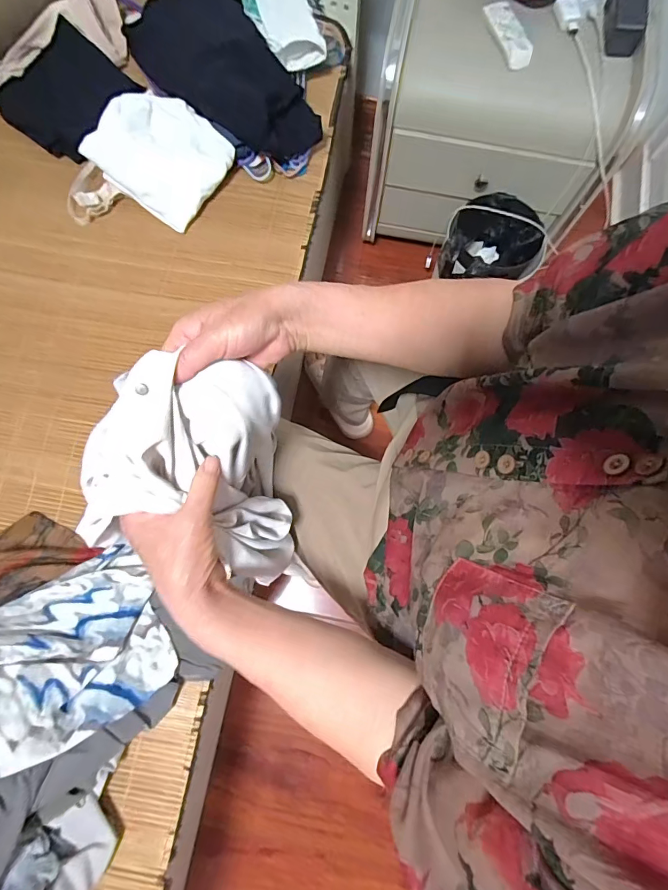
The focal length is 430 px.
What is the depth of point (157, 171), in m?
0.70
